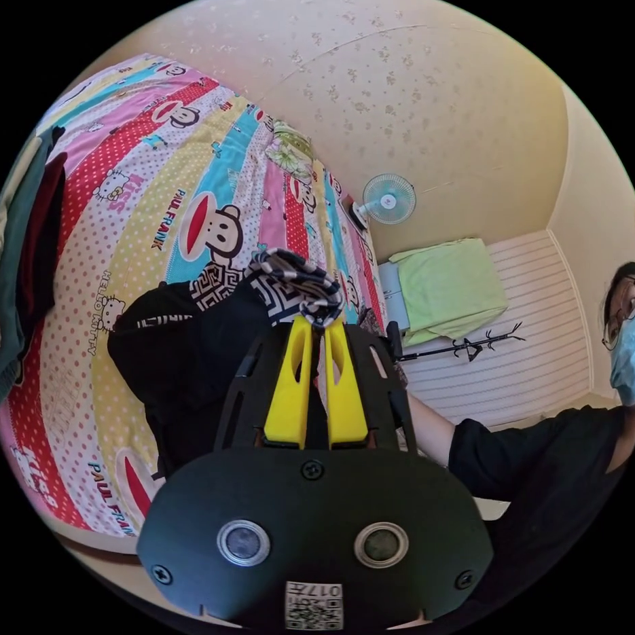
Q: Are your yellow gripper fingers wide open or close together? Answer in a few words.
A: Close together
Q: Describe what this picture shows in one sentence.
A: A gripper with yellow fingers is over dark and patterned clothing on a bed with a colorful cartoon-print cover, with a fan, a light green cloth and a masked person also in the room.
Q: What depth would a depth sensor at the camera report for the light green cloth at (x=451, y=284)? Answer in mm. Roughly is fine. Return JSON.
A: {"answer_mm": 1746}
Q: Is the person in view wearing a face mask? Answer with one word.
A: Yes
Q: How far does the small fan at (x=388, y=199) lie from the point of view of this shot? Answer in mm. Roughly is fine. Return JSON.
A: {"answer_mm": 1070}
